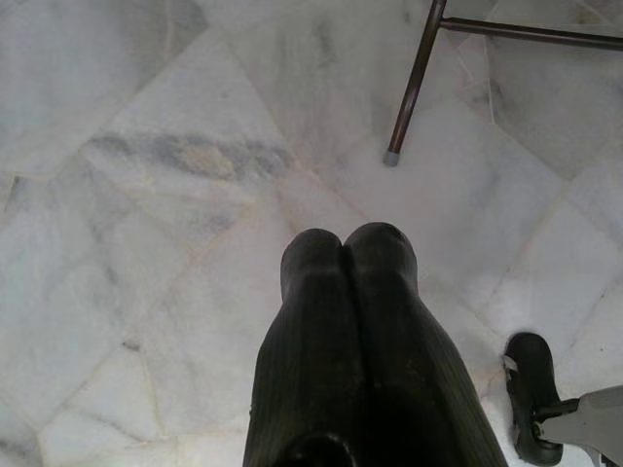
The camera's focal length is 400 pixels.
> Please compute the straight-line distance between the spot at [125, 252] and the marble floor seen at [147, 174]. Report lengths in inches. Digits only.
5.3
> What's the 3D distance the spot at [92, 181] to the spot at [601, 113], in inches? Digits only.
33.0
> distance from camera to the marble floor seen at [147, 174], in inches? Digits only.
26.2
> What's the depth to the spot at [92, 22], in inches? Digits only.
29.2
> How far back is the spot at [207, 448] relative to the spot at [548, 435], as seen by the camera, in inches? Digits only.
3.8
> From this vantage point, how far off is the spot at [601, 113], in inches? Digits only.
24.5
> Does the spot at [125, 252] fall at a range of less than 60 in from the camera? Write 1 for yes and 0 for no.
1
